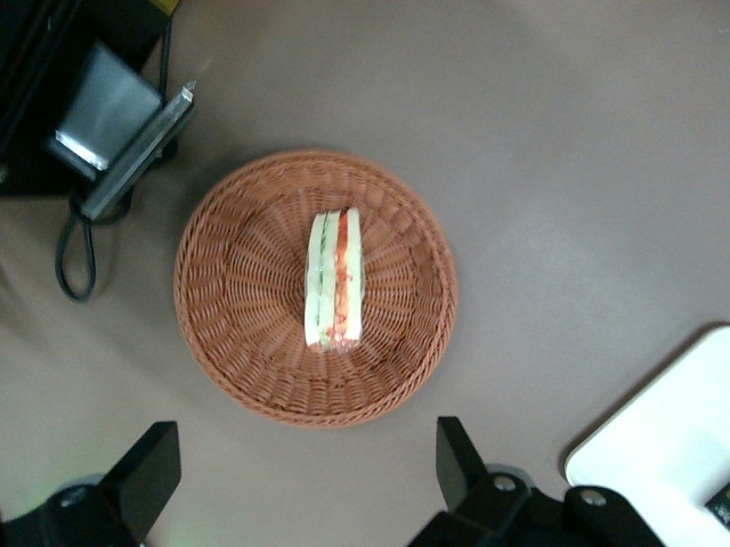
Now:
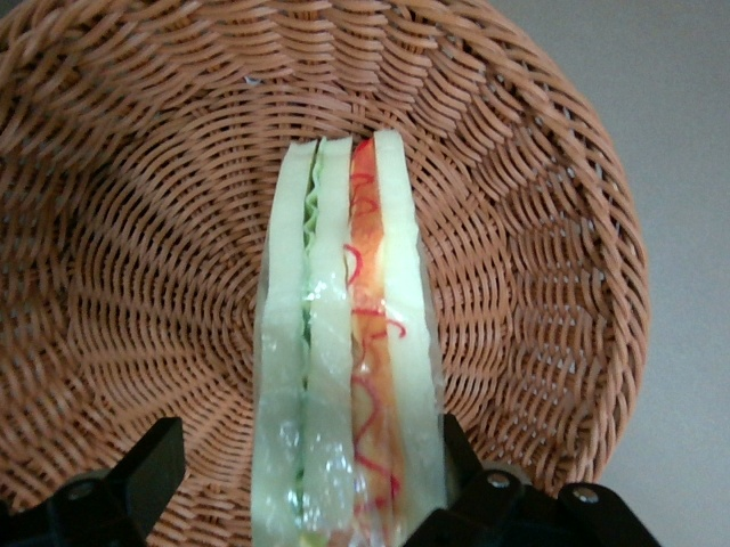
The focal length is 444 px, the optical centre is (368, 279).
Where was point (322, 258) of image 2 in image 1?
[326, 256]
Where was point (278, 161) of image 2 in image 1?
[311, 222]
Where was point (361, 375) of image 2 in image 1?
[337, 291]
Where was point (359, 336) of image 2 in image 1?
[338, 281]
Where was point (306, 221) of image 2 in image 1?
[321, 244]
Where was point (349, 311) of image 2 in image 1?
[335, 273]
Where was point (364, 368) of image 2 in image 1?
[338, 290]
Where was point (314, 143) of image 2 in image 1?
[325, 214]
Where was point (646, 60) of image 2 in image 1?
[466, 172]
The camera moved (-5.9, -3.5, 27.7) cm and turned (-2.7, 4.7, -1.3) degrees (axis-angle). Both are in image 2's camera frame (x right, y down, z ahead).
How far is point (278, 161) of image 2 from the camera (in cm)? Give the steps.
In image 1: (311, 222)
Lens distortion: small
With the camera's turn undone = (311, 222) rotated by (2.7, -4.7, 1.3) degrees = (275, 198)
Shift in y = 198 - 161 = 37 px
Pixels from centre = 198 - 279 = -81 px
Depth = (focal length * move down - pixels from centre * move ahead) / shift = (444 * (-3.5) - (-81) * 27.7) / 37 = (-1554 - (-2243.7)) / 37 = 689.7 / 37 = 18.6 cm
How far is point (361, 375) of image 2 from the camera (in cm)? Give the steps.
In image 1: (337, 291)
Lens distortion: small
With the camera's turn undone = (337, 291) rotated by (2.7, -4.7, 1.3) degrees = (300, 269)
Shift in y = 269 - 375 = -106 px
Pixels from centre = 269 - 279 = -10 px
Depth = (focal length * move down - pixels from centre * move ahead) / shift = (444 * (-3.5) - (-10) * 27.7) / (-106) = (-1554 - (-277)) / (-106) = -1277 / (-106) = 12.0 cm
